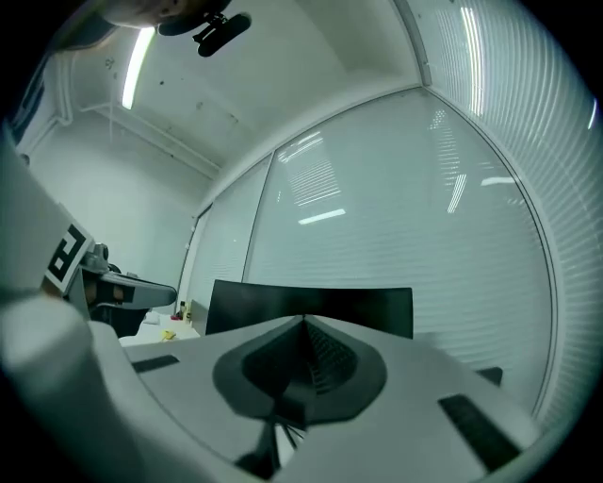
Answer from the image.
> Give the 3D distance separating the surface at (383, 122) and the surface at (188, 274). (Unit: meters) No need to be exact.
Approximately 2.6 m
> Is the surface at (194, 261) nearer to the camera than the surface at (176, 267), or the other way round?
The surface at (194, 261)
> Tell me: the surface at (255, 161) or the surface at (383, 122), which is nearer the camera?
The surface at (383, 122)
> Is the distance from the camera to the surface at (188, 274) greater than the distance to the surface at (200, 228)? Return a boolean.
False
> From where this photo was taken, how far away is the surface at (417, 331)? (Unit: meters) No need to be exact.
Approximately 0.3 m
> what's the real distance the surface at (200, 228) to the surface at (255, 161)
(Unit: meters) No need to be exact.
Approximately 1.5 m
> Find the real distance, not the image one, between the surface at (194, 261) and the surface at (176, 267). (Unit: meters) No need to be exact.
Approximately 1.0 m
